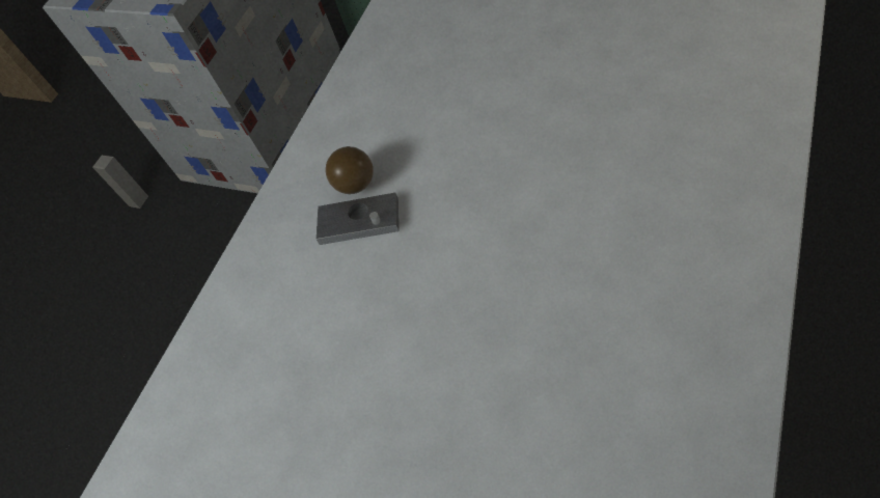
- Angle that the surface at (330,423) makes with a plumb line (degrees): 90
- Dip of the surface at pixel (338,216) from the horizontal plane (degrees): 0
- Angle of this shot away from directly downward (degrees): 36
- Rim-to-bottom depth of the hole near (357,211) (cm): 1.3
